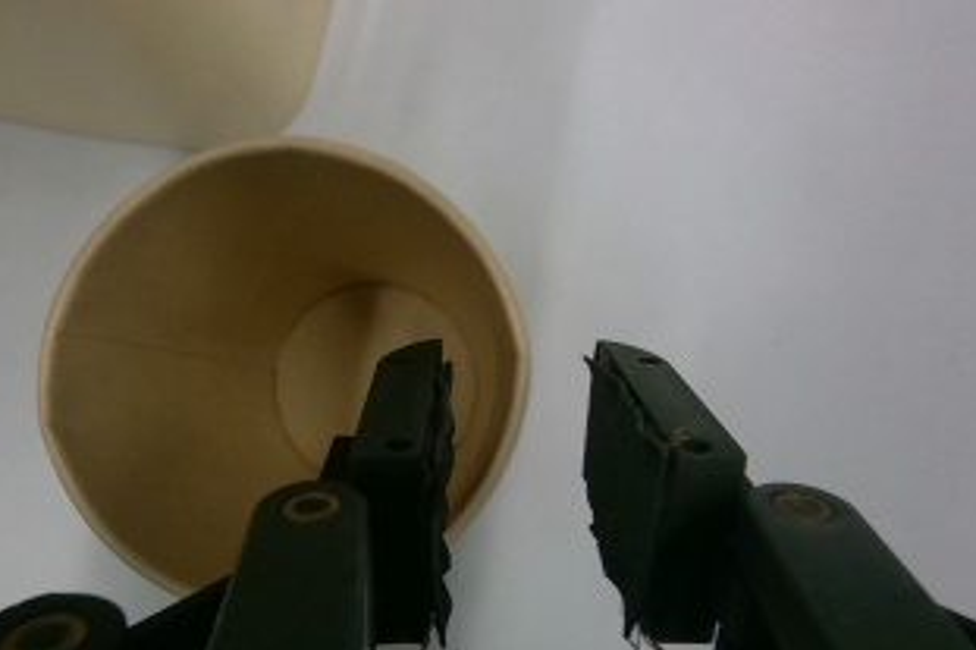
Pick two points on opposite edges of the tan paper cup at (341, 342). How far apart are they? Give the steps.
Physical size ≈ 7.5 cm
Endpoints: (41, 403), (515, 308)
Size in pixels = √((515 − 41)² + (403 − 308)²) = 483 px
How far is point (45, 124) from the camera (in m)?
0.185
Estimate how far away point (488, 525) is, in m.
0.180
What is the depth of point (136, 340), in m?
0.126
